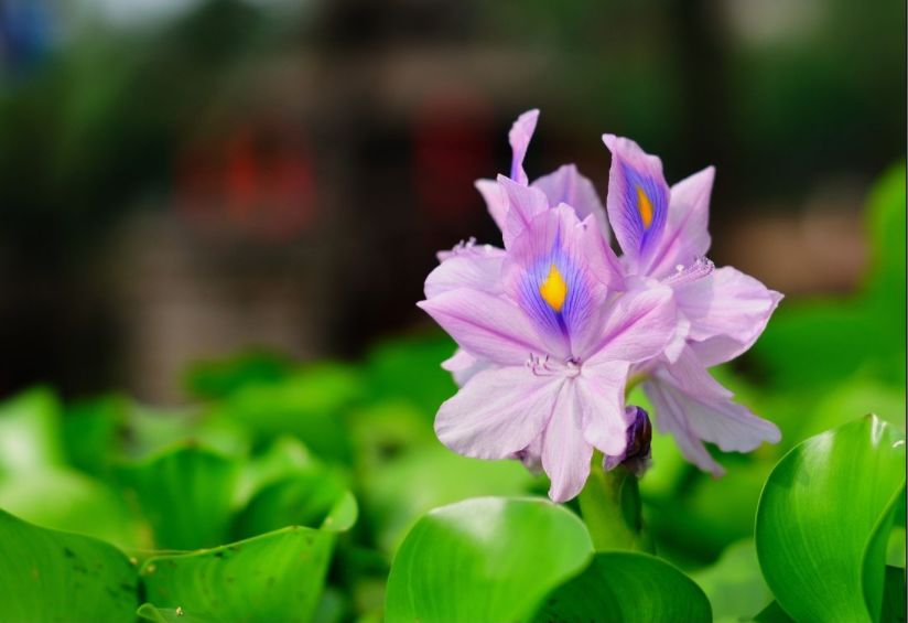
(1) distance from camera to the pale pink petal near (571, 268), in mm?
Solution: 447 mm.
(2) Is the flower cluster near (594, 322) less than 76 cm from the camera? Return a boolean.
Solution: True
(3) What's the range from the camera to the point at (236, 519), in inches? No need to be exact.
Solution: 23 in.
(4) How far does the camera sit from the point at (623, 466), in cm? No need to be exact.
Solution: 46 cm.
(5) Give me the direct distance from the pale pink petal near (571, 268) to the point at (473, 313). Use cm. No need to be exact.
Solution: 3 cm.
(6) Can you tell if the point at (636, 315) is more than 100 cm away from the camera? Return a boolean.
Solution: False
